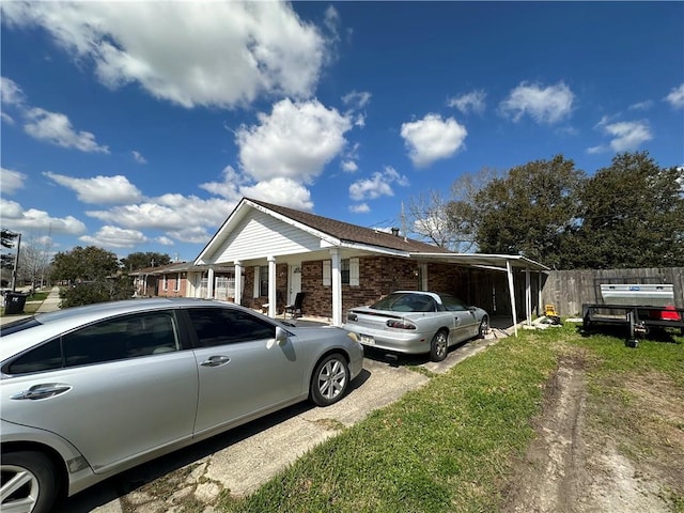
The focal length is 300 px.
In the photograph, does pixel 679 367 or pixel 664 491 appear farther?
pixel 679 367

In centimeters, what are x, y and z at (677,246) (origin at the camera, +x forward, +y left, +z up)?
(1927, -2147, 65)

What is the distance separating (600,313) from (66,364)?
13.8 m

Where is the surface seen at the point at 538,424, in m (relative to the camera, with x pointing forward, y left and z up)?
(3.72, -2.43, -2.08)

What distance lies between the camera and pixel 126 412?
2342mm

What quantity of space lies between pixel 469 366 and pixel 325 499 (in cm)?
432

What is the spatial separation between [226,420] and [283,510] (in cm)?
104

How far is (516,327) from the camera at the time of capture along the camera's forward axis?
9.63 meters

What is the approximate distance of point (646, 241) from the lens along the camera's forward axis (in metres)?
19.6

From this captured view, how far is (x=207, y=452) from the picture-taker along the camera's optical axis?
3.06 meters

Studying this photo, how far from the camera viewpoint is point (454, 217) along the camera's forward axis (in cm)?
2884

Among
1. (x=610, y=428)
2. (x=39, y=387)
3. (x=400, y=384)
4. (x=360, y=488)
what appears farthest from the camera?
(x=400, y=384)

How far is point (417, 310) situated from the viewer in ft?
20.4

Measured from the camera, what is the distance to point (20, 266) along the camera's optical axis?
147 feet

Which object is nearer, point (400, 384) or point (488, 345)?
point (400, 384)

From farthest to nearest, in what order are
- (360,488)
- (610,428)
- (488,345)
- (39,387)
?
(488,345)
(610,428)
(360,488)
(39,387)

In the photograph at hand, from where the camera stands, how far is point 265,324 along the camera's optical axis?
3.54 m

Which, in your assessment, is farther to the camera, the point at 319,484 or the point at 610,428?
the point at 610,428

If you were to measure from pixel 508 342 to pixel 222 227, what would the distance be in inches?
447

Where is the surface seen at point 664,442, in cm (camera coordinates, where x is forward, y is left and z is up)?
(330, -354, -205)

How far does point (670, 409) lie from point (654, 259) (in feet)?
71.6

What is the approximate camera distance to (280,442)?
321cm

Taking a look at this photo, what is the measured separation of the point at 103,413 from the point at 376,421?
2.67 m
